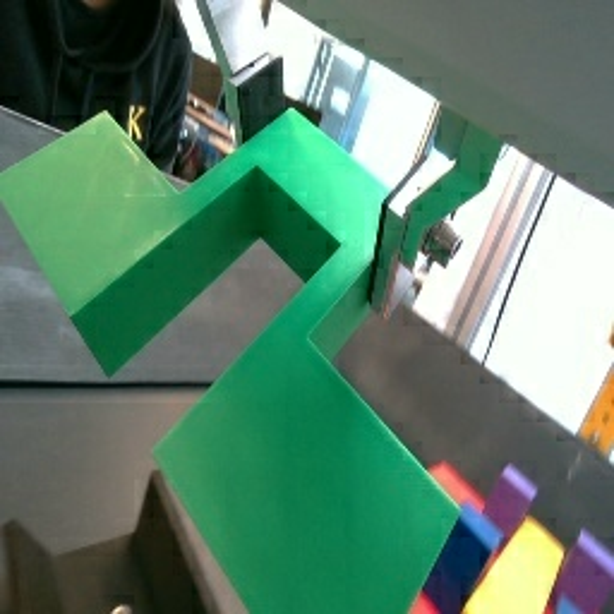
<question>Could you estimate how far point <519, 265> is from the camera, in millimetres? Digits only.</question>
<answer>612</answer>
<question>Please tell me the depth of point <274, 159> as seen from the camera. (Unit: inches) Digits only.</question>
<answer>5.2</answer>
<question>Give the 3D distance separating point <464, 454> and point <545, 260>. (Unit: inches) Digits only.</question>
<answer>11.9</answer>
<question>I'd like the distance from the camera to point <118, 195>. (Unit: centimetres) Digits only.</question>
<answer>12.0</answer>
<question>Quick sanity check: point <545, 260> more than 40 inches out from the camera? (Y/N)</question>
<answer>N</answer>
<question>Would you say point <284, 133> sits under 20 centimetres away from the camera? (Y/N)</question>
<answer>Y</answer>
